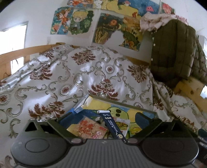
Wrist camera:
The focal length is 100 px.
the snack packets at [89, 130] camera distance - 27.3cm
closer one (the spot at pixel [118, 90], the spot at pixel [157, 111]) - the spot at pixel [157, 111]
lens-to-spot at pixel [134, 48] distance - 96.9cm
the spot at pixel [120, 142] range from camera - 5.6cm
